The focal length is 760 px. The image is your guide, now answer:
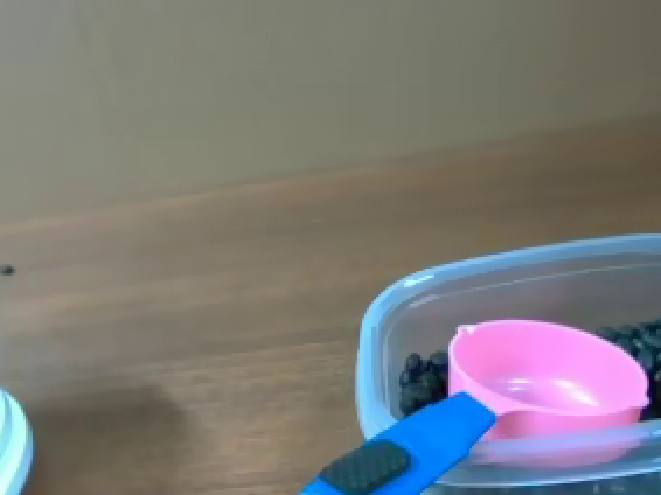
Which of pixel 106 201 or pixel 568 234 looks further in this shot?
pixel 106 201

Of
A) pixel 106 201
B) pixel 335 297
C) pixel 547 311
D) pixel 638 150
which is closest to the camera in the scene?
pixel 547 311

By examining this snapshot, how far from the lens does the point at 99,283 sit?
1.786 ft

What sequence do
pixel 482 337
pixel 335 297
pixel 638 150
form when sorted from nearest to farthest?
pixel 482 337
pixel 335 297
pixel 638 150

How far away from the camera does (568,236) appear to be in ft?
1.549

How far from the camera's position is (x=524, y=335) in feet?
1.035

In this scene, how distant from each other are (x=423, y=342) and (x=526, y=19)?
0.327 m

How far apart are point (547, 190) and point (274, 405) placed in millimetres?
257

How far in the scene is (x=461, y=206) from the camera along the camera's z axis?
0.536 meters

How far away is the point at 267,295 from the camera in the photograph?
48.8 centimetres

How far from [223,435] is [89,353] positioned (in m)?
0.129

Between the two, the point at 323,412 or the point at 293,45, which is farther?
the point at 293,45

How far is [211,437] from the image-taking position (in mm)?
386

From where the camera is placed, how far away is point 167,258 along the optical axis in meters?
0.558

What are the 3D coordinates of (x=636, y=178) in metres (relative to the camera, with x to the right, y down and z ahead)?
(0.214, -0.048, 0.519)

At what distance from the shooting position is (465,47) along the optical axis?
572 millimetres

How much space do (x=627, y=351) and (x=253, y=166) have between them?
0.385 m

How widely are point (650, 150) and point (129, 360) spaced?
0.392 m

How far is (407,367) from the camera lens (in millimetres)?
323

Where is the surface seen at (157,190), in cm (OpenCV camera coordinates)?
(-14.5, -4.9, 64.7)

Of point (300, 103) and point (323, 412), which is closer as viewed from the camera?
point (323, 412)

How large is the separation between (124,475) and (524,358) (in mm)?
199

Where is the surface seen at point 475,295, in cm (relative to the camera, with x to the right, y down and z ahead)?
(6.5, 2.1, 33.7)
